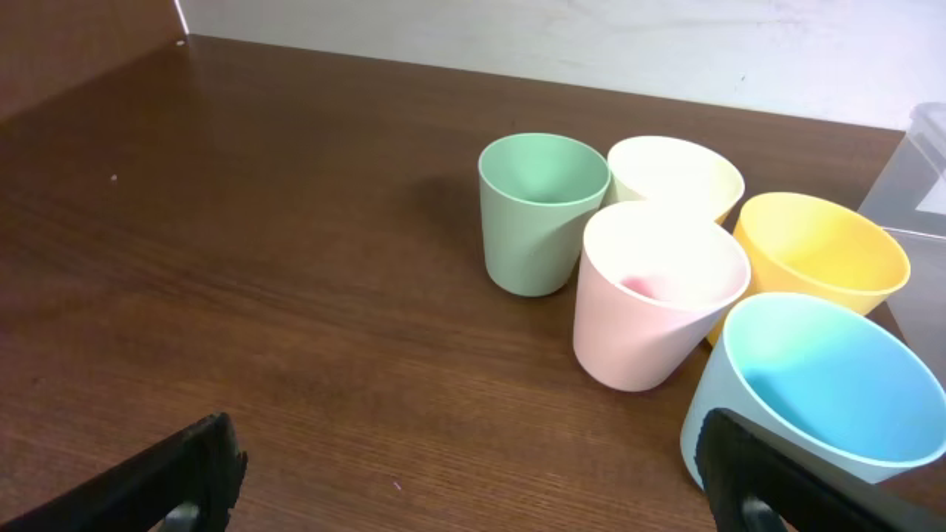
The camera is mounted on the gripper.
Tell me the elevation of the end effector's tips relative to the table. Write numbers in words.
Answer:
fourteen centimetres
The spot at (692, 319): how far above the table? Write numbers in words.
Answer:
seven centimetres
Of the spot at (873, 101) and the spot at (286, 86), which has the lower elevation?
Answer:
the spot at (286, 86)
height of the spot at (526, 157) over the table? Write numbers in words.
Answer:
seven centimetres
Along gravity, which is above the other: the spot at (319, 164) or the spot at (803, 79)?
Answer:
the spot at (803, 79)
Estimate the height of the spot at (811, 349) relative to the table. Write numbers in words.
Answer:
six centimetres
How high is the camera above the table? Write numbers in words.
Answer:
twenty-three centimetres
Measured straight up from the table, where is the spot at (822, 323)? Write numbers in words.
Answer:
eight centimetres
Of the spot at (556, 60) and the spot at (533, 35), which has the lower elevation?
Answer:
the spot at (556, 60)
